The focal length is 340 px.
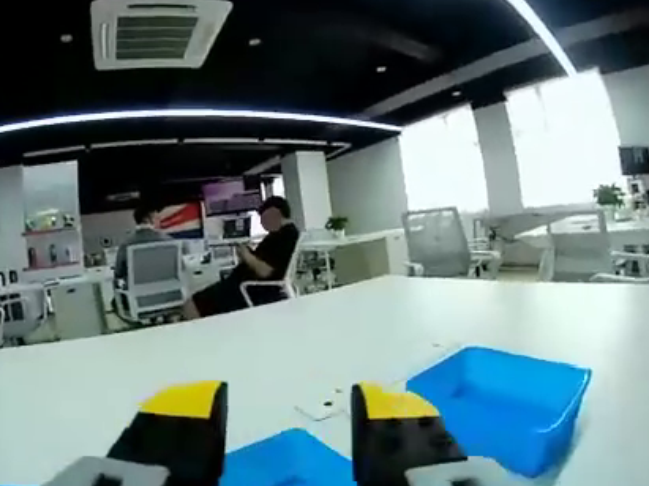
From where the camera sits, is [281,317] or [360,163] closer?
[281,317]

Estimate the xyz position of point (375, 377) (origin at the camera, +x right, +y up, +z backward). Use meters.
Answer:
(0.074, -0.187, -0.436)

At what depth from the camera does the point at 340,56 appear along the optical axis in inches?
111.70

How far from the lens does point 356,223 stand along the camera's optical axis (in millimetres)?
5586

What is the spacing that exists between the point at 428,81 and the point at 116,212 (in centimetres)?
452.5

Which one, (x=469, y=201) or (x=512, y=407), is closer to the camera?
(x=512, y=407)

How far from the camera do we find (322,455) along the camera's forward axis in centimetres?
21.9

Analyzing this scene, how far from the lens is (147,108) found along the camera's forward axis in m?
2.98

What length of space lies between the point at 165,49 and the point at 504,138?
14.142 ft

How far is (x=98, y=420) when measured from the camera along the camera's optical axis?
311 millimetres

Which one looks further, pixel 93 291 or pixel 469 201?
pixel 469 201

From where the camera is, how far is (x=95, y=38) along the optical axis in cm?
151.8

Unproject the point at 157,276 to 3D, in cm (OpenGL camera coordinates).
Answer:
(-123.1, -26.1, -224.0)

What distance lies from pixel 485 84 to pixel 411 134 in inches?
60.44

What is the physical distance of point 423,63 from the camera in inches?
124.81

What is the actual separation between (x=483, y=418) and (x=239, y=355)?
0.44 metres

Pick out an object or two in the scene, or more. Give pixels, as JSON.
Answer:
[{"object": "windows", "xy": [562, 144]}]

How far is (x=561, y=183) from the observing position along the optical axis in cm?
357.4
